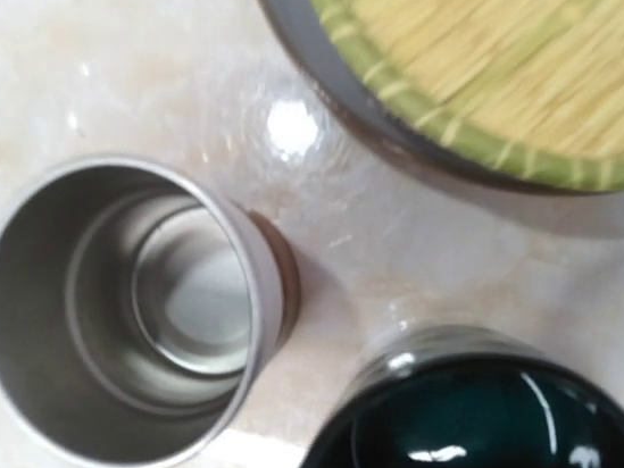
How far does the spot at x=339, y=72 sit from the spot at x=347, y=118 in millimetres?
28 millimetres

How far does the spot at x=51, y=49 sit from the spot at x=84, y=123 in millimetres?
38 millimetres

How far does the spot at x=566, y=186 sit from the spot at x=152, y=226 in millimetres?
144 millimetres

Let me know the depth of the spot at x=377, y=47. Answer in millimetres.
162 millimetres

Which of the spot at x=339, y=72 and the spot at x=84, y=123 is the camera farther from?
The spot at x=84, y=123

